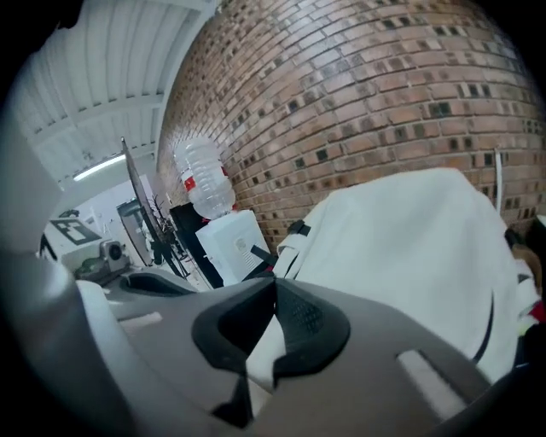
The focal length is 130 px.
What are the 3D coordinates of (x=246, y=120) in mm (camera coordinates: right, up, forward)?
(-163, 508, 594)

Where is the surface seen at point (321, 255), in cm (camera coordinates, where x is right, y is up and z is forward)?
(6.4, -5.8, 17.6)

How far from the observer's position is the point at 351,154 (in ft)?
1.35

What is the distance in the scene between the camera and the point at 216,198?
62.9 cm

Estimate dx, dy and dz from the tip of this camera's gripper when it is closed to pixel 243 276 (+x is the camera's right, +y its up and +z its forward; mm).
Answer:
(-170, -274, 538)

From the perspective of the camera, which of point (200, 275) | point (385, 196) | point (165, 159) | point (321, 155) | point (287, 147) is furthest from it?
point (165, 159)

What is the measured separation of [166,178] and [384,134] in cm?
320.9

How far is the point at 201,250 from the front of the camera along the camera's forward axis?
3.308ft

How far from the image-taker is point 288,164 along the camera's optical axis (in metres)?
0.58

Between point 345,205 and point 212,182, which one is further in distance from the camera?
point 212,182

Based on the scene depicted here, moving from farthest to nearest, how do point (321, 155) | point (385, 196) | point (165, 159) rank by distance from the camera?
point (165, 159) → point (321, 155) → point (385, 196)

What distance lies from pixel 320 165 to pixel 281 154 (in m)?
0.19

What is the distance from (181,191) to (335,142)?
2.19m

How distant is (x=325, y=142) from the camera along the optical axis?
1.466 ft

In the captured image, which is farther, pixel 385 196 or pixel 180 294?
pixel 385 196

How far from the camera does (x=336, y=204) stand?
23.3cm

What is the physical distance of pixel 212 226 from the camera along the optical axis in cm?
62.3

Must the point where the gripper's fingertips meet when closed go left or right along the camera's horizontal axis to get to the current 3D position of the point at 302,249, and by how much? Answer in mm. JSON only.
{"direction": "right", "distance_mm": 50}

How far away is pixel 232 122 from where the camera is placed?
646mm

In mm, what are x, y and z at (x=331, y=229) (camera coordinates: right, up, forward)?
(89, -22, 199)

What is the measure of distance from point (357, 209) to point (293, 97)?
1.748 feet

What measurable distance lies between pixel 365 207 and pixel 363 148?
0.35m

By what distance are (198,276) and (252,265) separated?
125.7cm

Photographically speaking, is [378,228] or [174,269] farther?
[174,269]

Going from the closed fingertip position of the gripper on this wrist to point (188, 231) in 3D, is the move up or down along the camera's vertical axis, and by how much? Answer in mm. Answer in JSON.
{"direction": "down", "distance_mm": 85}

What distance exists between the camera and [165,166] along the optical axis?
1.89m

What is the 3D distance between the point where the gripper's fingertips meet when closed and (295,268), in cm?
9.1
